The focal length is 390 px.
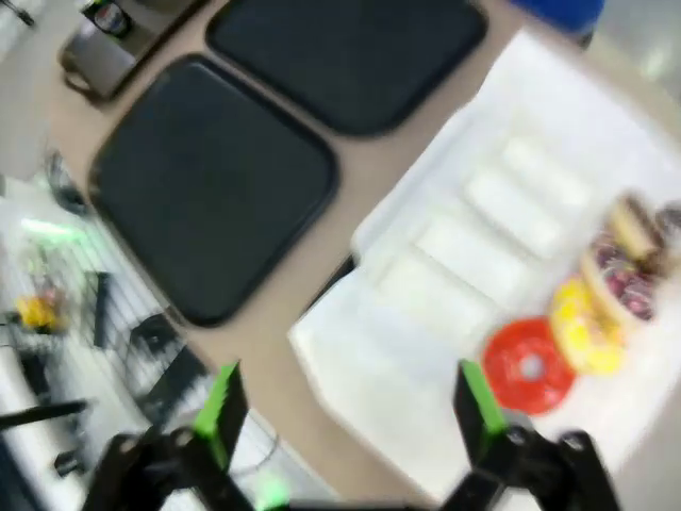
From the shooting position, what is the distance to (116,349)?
0.63 metres

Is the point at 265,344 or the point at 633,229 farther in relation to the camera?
the point at 265,344

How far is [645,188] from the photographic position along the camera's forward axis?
30.2cm

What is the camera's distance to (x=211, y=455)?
0.287 ft

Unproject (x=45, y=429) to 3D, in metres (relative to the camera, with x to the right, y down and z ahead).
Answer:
(-0.657, 0.369, 0.614)

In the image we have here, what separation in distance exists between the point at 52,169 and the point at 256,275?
0.67m

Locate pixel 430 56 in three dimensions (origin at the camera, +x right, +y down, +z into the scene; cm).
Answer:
(10.5, -24.3, 40.1)

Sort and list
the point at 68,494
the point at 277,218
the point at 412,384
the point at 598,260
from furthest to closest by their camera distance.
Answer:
1. the point at 68,494
2. the point at 277,218
3. the point at 412,384
4. the point at 598,260

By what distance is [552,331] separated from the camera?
29.1 centimetres

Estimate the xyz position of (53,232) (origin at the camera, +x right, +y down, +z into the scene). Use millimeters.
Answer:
(-612, -65, 658)

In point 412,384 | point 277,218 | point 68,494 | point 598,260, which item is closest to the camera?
point 598,260

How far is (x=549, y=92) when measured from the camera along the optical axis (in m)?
0.34

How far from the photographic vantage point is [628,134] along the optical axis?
31.6 centimetres

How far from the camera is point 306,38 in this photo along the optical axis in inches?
17.31

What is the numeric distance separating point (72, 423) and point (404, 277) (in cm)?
70.8

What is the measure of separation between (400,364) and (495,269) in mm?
121

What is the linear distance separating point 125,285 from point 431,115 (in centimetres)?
59.0

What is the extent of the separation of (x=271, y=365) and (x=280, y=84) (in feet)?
1.09

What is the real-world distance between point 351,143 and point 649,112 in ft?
1.21

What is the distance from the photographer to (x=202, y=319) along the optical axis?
41.5 centimetres

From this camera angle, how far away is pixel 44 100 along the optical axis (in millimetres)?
567

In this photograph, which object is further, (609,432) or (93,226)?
(93,226)
